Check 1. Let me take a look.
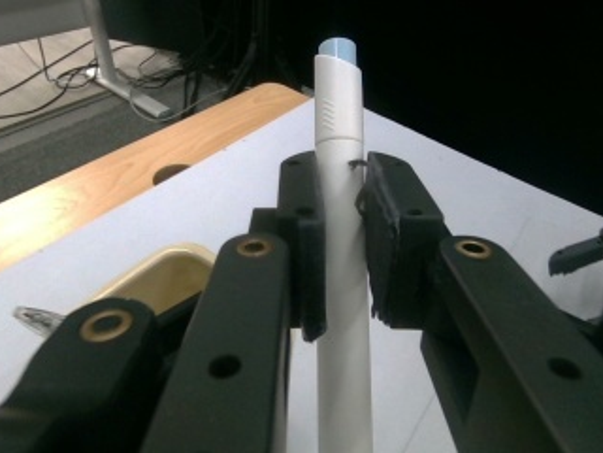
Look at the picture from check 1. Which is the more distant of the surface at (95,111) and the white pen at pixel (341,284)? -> Depth comparison of the surface at (95,111) and the white pen at pixel (341,284): the farther is the surface at (95,111).
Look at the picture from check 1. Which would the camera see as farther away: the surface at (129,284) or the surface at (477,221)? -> Depth comparison of the surface at (129,284) and the surface at (477,221): the farther is the surface at (477,221).
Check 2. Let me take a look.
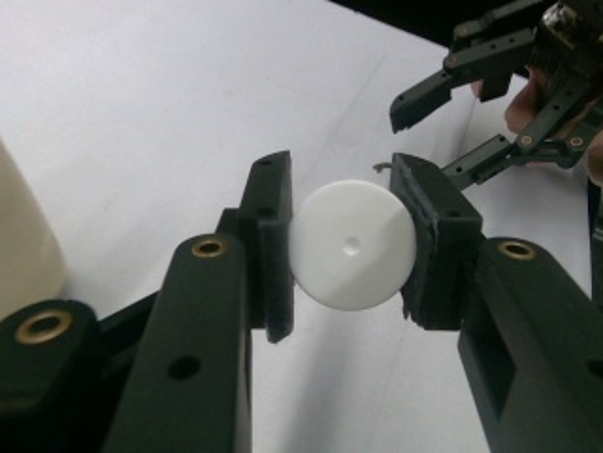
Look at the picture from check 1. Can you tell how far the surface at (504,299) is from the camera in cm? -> Seen from the camera, the surface at (504,299) lies at a depth of 6.5 cm.
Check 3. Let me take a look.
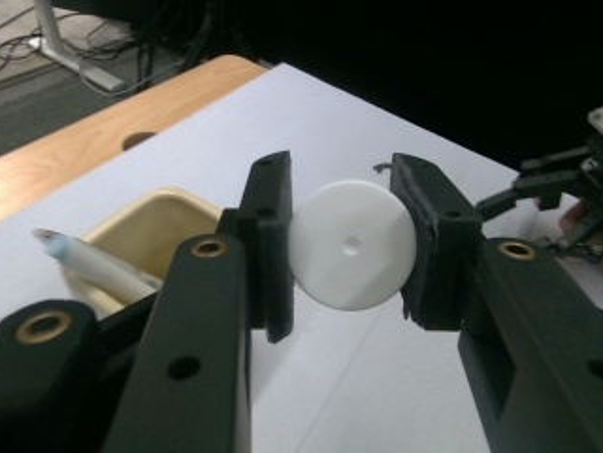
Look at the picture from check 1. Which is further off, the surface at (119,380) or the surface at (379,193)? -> Of the surface at (119,380) and the surface at (379,193), the one sitting further away is the surface at (379,193).
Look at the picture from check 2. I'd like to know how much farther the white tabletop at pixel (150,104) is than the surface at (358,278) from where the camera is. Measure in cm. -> From the camera, the white tabletop at pixel (150,104) is more distant than the surface at (358,278) by 19.7 cm.
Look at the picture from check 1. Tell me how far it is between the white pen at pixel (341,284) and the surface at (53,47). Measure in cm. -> Taking depth into account, the white pen at pixel (341,284) and the surface at (53,47) are 233.9 cm apart.
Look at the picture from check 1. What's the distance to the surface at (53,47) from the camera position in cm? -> The distance from the camera to the surface at (53,47) comes out to 193.8 cm.
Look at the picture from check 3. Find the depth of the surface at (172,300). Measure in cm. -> Looking through the camera, the surface at (172,300) is about 6.5 cm away.
